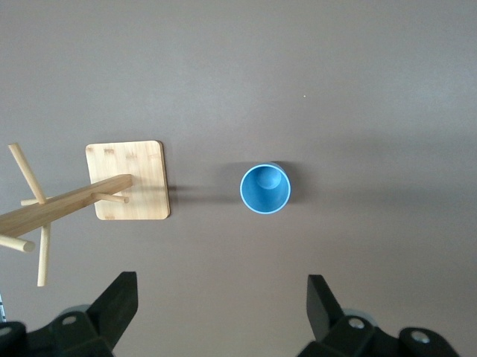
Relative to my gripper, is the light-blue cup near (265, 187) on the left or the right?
right
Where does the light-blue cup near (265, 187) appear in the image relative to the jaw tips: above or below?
above
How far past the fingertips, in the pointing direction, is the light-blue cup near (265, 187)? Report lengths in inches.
around 15.3 in
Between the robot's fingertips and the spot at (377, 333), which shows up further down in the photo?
the spot at (377, 333)
